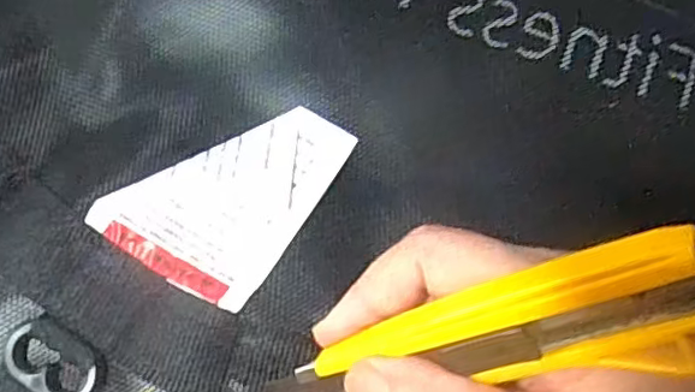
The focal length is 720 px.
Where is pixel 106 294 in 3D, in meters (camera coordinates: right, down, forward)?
(-0.097, 0.039, 0.288)

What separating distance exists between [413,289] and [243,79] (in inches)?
5.63

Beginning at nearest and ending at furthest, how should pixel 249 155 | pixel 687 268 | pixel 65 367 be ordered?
pixel 687 268 < pixel 65 367 < pixel 249 155

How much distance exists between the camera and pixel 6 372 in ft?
0.908

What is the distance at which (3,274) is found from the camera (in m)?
0.288

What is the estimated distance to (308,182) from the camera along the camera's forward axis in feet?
0.998

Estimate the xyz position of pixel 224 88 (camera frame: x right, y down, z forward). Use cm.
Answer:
(-5.5, -4.8, 32.0)

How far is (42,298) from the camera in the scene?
0.285m

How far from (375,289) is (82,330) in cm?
12.6

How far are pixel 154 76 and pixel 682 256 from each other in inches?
9.16

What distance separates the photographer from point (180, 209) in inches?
11.88

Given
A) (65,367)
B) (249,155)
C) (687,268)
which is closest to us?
(687,268)

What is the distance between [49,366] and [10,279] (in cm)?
3.9

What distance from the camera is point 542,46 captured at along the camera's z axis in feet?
1.072

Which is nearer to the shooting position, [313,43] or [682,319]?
[682,319]

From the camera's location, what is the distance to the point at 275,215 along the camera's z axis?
298 millimetres

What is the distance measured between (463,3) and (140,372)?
0.699ft

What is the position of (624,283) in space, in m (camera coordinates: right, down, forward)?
(0.067, 0.021, 0.173)

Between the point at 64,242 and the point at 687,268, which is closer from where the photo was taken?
the point at 687,268

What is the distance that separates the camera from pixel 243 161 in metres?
0.304

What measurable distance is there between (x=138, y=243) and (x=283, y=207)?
0.201 ft

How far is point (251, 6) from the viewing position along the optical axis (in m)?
0.321

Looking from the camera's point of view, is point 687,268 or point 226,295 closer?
point 687,268
